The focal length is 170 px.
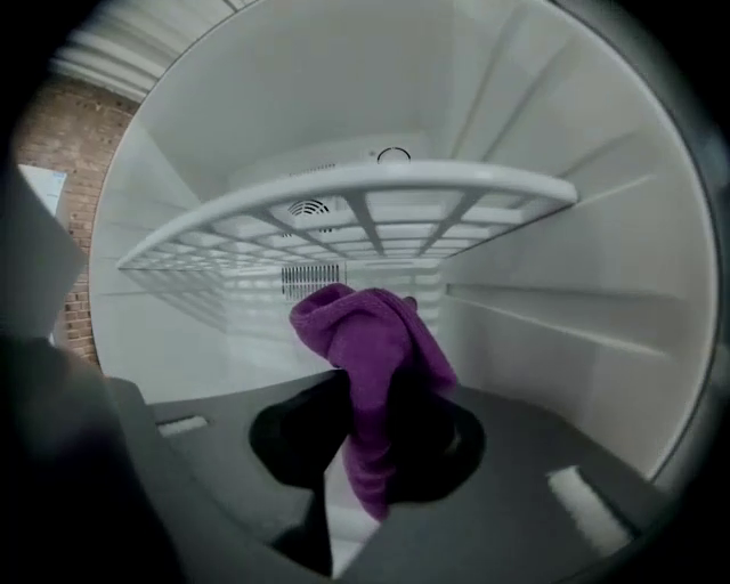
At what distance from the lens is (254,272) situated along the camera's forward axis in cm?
23.6

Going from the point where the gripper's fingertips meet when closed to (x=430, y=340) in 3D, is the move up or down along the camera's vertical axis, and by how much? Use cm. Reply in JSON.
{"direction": "up", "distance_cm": 2.6}

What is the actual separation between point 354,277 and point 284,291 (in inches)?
4.10

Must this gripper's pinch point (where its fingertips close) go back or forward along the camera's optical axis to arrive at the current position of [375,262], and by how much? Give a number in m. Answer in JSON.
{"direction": "forward", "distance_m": 0.099}

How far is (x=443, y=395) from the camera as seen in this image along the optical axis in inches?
2.47

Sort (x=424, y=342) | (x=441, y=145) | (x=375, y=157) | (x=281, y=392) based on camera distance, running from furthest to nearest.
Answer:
1. (x=375, y=157)
2. (x=441, y=145)
3. (x=424, y=342)
4. (x=281, y=392)

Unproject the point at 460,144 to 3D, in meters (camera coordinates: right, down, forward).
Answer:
(0.074, -0.119, 0.108)

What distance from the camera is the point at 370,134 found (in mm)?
192

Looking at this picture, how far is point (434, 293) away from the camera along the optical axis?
19.6 centimetres

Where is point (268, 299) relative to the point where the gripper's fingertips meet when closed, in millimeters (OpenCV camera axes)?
(-143, -37, 128)

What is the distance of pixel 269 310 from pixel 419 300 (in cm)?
21.1

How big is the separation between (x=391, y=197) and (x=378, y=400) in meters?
0.207

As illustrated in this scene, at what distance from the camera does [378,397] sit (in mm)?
83

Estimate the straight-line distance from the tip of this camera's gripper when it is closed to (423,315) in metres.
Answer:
0.118

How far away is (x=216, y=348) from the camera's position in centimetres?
22.6

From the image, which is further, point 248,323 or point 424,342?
point 248,323

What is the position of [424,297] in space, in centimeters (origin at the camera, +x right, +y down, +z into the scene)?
(6.5, 1.0, 19.8)

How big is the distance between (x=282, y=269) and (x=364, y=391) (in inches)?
8.11

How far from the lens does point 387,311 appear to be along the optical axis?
0.091m

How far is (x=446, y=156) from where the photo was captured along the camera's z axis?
0.144 metres

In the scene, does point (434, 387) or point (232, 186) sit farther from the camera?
point (232, 186)

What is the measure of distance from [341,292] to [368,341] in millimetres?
38

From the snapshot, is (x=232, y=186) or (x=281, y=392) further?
(x=232, y=186)

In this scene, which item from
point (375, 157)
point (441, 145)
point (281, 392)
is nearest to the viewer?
point (281, 392)

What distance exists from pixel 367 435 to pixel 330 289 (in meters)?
0.094

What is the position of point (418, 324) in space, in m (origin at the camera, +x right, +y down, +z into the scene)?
(0.026, 0.019, 0.090)

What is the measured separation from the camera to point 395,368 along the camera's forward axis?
0.083 meters
